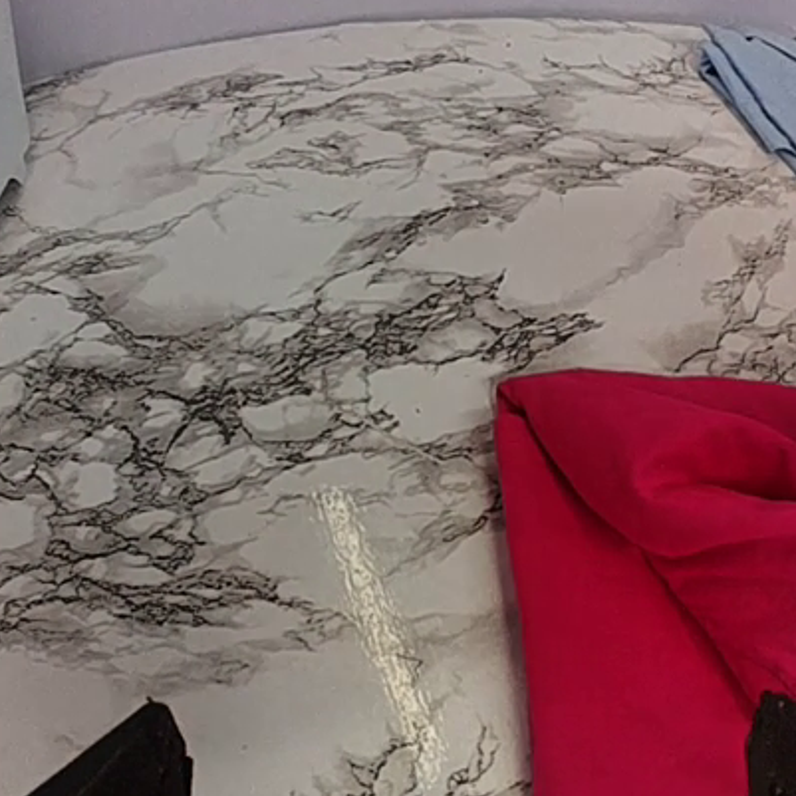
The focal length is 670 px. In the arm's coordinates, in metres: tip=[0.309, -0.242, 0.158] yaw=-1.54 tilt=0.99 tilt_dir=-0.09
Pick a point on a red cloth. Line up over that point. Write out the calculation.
Red cloth: at (695, 574)
Spot straight below the gripper: (393, 758)
Gap right in the picture ≈ 0.108 m
Gap up in the picture ≈ 0.063 m
Picture right, in the arm's axes = (cos(yaw), sin(yaw)) = (cos(-1.54), sin(-1.54)) = (0.031, -1.000)
Picture up, in the arm's axes = (-sin(yaw), cos(yaw)) = (1.000, 0.031)
Move = gap right × picture right + gap up × picture up = 0.108 × (0.031, -1.000) + 0.063 × (1.000, 0.031) = (0.066, -0.106) m
Goal = tip + move = (0.309, -0.242) + (0.066, -0.106) = (0.375, -0.348) m
Distance to move = √(0.066² + (-0.106)²) = 0.125 m
Lined up already (within 0.02 m)? 0.125 ≥ 0.02, so no
